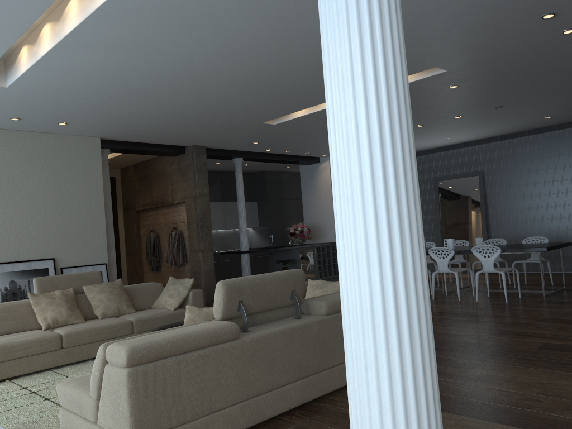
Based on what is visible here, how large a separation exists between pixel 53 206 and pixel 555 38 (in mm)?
6803

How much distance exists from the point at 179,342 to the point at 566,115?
9.05m

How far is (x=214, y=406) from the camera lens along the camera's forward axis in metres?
2.87

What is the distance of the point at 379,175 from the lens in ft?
3.01

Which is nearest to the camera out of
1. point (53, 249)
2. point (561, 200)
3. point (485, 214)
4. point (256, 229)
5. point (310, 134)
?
point (53, 249)

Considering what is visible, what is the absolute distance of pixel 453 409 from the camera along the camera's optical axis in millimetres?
3200

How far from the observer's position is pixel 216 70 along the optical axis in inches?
206

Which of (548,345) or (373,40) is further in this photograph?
(548,345)

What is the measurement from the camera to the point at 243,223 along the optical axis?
34.1ft

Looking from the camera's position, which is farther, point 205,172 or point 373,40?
point 205,172

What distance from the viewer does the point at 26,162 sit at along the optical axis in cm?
711

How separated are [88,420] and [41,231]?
497 centimetres

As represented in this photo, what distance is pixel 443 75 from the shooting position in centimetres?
607

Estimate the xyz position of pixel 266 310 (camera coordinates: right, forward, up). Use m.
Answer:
(-0.14, 3.57, -0.70)

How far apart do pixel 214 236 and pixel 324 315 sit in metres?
9.67

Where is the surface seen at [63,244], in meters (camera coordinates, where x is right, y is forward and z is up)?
(-3.31, 7.37, -0.44)

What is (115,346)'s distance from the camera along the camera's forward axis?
8.68ft

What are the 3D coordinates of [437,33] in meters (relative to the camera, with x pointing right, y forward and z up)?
(1.44, 4.71, 1.72)

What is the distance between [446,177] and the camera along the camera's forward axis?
38.3 ft

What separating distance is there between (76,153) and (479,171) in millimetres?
8337

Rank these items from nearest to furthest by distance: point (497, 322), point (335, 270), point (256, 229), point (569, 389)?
point (569, 389)
point (497, 322)
point (335, 270)
point (256, 229)

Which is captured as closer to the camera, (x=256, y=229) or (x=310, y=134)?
(x=310, y=134)

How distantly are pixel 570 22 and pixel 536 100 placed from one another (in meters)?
3.31
